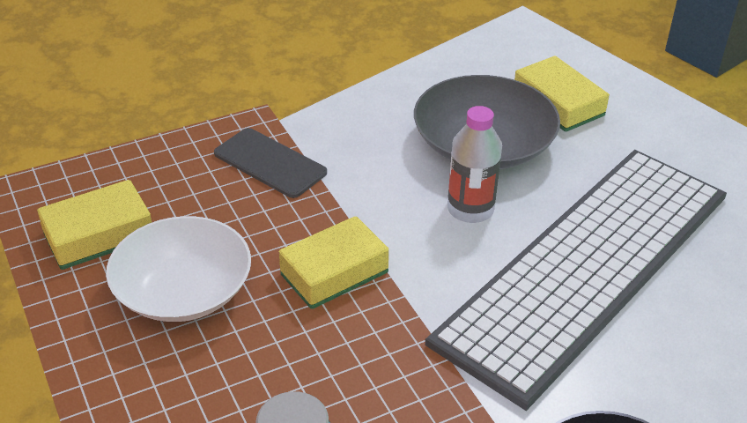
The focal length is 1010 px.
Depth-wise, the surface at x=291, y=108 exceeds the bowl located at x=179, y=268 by 135.4 cm.
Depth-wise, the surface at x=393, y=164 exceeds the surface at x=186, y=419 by 30.3 cm.
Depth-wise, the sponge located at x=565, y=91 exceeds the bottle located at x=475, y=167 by 20.3 cm.
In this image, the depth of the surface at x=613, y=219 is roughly 119.9 cm.
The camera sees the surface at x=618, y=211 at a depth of 121.0 cm.
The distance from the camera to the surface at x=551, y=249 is 116.2 cm.
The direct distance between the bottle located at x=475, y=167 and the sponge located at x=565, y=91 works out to 27.3 cm.
